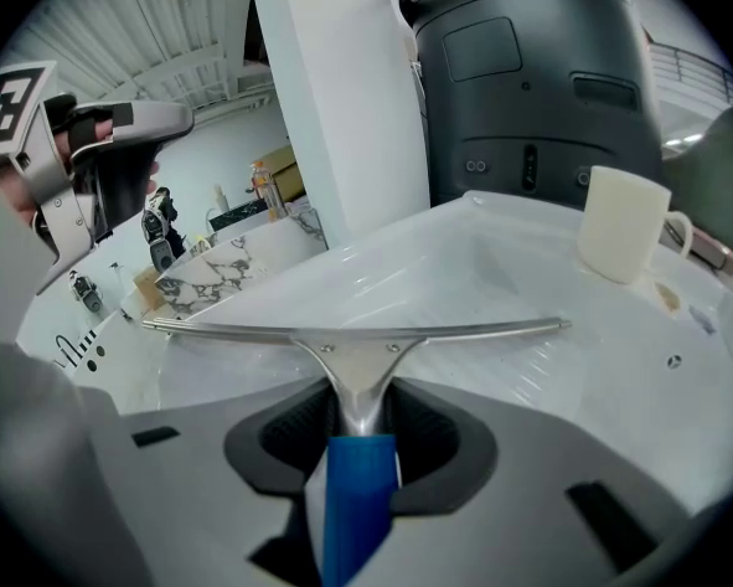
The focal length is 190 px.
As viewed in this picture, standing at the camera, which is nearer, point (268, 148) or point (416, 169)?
point (416, 169)

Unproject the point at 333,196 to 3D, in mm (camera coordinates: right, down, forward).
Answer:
(-63, -182, 324)

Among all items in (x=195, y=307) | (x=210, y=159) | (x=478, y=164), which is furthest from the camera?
(x=210, y=159)

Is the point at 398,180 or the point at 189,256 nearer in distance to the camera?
the point at 398,180

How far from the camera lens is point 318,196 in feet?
1.269

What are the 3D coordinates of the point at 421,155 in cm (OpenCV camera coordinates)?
(12.2, -30.0, 34.5)

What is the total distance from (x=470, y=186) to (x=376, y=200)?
0.230 meters

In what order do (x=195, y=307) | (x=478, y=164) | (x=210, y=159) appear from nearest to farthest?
(x=478, y=164) < (x=195, y=307) < (x=210, y=159)

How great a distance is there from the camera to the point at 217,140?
2.077 m

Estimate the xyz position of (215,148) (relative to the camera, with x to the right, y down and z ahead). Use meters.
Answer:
(-2.570, -2.449, 2.118)

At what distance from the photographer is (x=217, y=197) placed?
3.336 feet

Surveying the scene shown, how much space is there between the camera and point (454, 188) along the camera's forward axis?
0.397 m

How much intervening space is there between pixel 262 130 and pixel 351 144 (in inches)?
150.61

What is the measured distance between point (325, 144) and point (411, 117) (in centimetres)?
20.4

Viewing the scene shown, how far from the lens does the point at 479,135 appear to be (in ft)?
0.921

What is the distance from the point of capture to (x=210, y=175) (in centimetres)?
228.3

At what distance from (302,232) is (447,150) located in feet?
1.349

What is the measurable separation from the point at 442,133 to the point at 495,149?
140mm

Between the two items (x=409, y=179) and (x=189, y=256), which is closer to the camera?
(x=409, y=179)

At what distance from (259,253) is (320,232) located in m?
0.163

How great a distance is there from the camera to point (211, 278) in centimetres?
37.3

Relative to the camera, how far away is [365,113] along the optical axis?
247 millimetres

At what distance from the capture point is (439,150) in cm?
37.6
